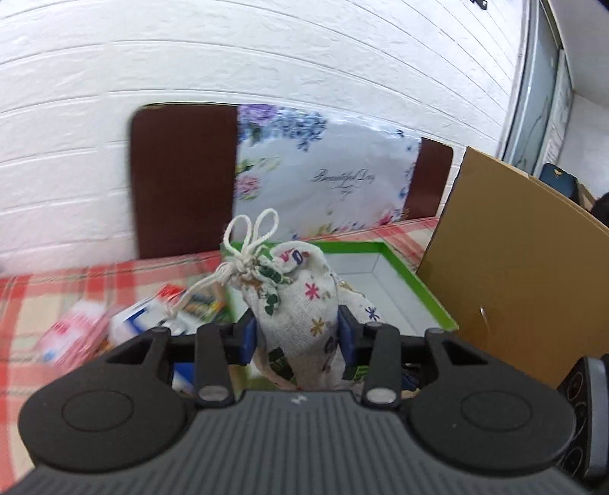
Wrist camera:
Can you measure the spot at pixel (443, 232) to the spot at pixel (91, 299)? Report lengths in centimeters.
They're about 53.3 centimeters apart.
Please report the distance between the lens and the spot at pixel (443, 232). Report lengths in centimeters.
I'd say 39.6 centimeters.
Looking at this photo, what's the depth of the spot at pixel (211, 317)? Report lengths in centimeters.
33.6 centimeters from the camera.
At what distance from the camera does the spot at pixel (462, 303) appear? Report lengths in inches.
Maybe 14.4 inches.
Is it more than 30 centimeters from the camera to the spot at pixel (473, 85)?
Yes
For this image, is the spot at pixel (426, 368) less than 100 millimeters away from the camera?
Yes
